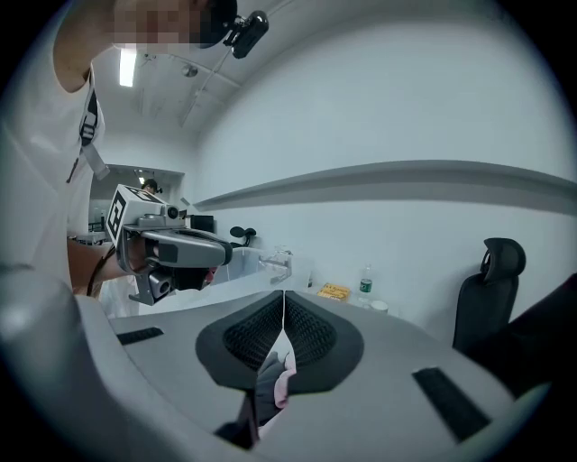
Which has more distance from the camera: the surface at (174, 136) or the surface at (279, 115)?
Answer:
The surface at (174, 136).
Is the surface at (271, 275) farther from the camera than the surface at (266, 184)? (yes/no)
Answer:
No.
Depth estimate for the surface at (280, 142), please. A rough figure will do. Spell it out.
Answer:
Thirty-five inches.
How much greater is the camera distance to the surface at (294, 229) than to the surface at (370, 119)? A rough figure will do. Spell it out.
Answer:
Twenty inches.
